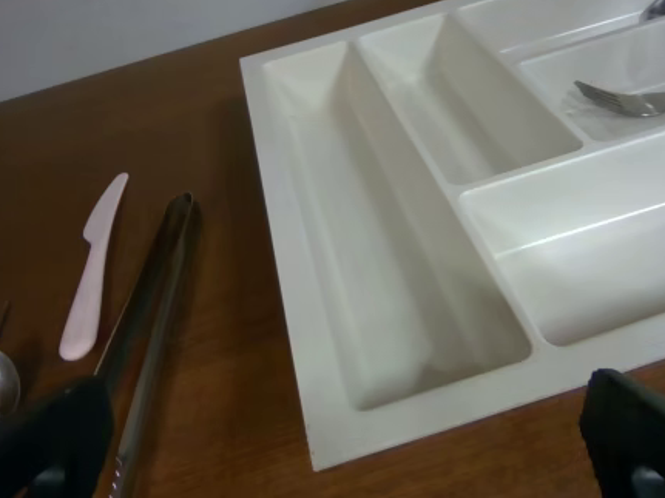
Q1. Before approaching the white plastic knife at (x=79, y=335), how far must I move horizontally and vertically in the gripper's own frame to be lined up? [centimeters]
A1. 15.9 centimetres left / 11.6 centimetres down

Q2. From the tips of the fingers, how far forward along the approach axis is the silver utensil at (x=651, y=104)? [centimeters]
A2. approximately 28.0 centimetres

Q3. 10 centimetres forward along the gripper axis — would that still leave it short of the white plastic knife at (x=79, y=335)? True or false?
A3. true

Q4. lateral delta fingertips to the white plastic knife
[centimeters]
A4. 15.9 centimetres left

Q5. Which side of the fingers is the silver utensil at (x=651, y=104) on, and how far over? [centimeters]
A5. 21.1 centimetres right

